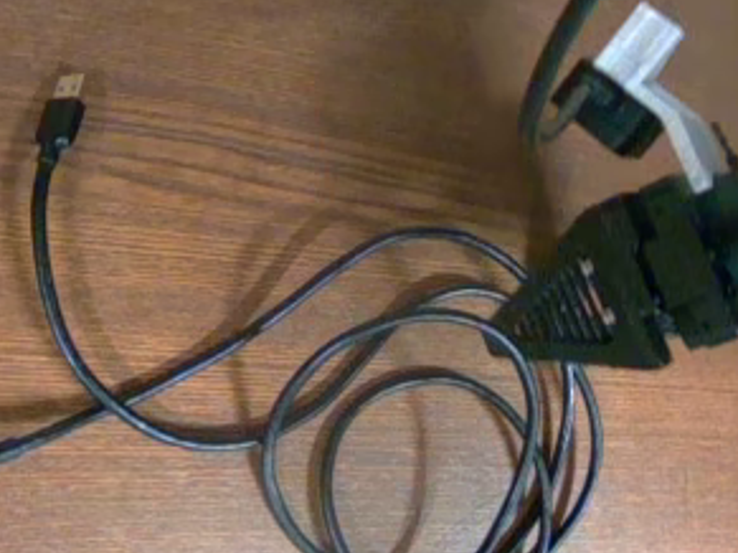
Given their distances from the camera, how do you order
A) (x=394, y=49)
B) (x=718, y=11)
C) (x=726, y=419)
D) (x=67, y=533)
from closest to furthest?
(x=67, y=533), (x=394, y=49), (x=726, y=419), (x=718, y=11)

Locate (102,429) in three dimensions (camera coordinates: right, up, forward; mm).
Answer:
(-105, -60, 315)

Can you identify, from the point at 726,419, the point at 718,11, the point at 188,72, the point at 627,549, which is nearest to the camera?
the point at 188,72

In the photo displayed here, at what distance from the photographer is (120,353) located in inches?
12.69

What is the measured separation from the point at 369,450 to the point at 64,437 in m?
0.135

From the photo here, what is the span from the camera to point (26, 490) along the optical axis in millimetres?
298

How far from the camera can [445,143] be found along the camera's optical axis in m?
0.415

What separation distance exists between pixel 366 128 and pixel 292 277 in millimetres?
82

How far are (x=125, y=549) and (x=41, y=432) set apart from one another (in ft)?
0.187

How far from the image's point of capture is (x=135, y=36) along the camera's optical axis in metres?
0.344

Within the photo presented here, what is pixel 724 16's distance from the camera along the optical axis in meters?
0.534

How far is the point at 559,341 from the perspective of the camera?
0.346 metres

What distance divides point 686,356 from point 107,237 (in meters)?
0.329

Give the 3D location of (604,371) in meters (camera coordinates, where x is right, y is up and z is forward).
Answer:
(0.125, -0.052, 0.447)

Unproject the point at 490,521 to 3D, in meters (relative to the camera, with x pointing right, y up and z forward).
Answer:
(0.059, -0.120, 0.399)

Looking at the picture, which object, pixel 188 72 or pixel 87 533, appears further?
pixel 188 72

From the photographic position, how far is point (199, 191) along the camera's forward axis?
34.8 centimetres

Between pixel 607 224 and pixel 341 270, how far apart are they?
0.117 m

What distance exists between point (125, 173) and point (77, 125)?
2.6 centimetres

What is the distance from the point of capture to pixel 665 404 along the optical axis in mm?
466

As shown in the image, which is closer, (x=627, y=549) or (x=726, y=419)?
(x=627, y=549)

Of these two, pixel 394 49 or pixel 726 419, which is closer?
pixel 394 49

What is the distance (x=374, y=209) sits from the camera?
0.390 meters
